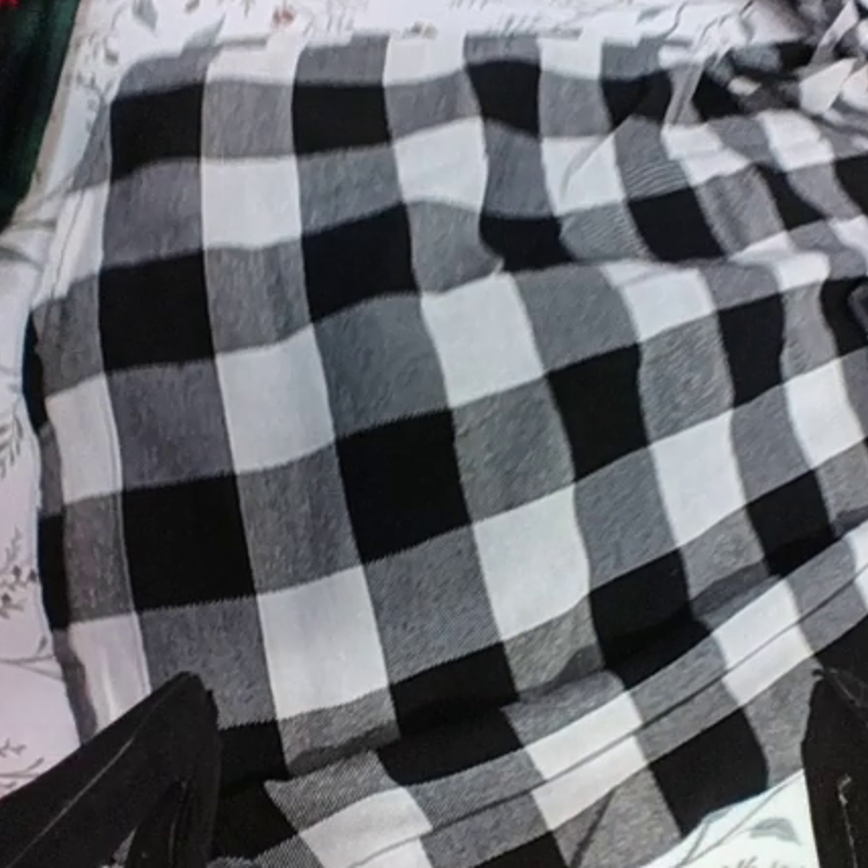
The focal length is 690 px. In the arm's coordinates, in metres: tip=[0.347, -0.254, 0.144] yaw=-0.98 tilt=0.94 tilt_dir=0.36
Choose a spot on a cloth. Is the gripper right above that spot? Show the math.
Cloth: at (527, 399)
Going straight down, the gripper lands at: (398, 700)
Gap right in the picture: about 0.037 m
Gap up in the picture: about 0.099 m
Picture right, in the arm's axes = (cos(yaw), sin(yaw)) = (cos(-0.98), sin(-0.98)) = (0.557, -0.830)
Picture up, in the arm's axes = (-sin(yaw), cos(yaw)) = (0.830, 0.557)
Move = gap right * picture right + gap up * picture up = 0.037 * (0.557, -0.830) + 0.099 * (0.830, 0.557) = (0.103, 0.024) m
Target = tip + move = (0.347, -0.254) + (0.103, 0.024) = (0.450, -0.230) m
Distance to move = sqrt(0.103^2 + 0.024^2) = 0.106 m
Lined up (within 0.02 m)? 0.106 >= 0.02, so no
